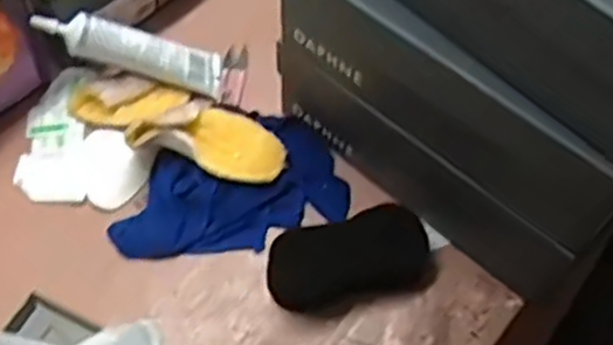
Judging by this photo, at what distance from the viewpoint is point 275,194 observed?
67.2 centimetres

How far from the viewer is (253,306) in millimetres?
636

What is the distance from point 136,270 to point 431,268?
0.243 m

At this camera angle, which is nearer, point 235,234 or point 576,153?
point 576,153

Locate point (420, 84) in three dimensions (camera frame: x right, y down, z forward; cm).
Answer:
(7.9, -6.1, 55.1)

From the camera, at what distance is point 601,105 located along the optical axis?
1.548 feet

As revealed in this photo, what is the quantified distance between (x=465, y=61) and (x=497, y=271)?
0.203 meters

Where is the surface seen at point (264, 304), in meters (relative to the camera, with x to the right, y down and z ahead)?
(-0.033, 0.105, 0.637)

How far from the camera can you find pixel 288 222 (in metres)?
0.674

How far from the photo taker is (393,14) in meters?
0.553

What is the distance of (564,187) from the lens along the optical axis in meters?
0.515

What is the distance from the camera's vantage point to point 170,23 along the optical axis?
82.7 cm

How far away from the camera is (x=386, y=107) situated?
611 mm

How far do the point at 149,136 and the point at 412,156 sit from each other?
0.221 meters

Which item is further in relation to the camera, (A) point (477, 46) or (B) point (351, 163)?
(B) point (351, 163)

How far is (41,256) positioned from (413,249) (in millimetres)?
306

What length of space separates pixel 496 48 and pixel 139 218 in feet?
1.087

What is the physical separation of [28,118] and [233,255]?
0.777 ft

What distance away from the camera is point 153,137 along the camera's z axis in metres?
0.671

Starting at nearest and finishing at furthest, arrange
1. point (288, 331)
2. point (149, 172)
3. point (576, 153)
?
point (576, 153) → point (288, 331) → point (149, 172)

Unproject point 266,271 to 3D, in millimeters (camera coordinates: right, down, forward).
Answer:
(-32, 80, 642)

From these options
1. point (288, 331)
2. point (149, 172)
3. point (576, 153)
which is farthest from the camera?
point (149, 172)

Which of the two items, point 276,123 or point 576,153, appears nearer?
point 576,153
